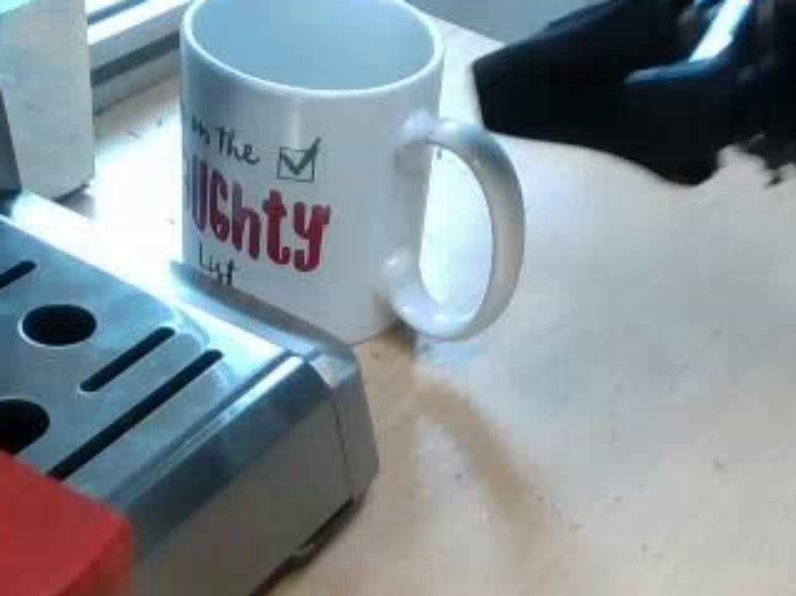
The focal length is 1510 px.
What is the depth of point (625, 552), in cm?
43.7
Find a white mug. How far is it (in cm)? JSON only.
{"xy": [325, 120], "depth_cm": 44.2}
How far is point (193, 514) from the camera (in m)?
0.357
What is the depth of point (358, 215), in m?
0.466
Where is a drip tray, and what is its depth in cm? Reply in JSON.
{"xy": [208, 415], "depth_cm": 37.3}
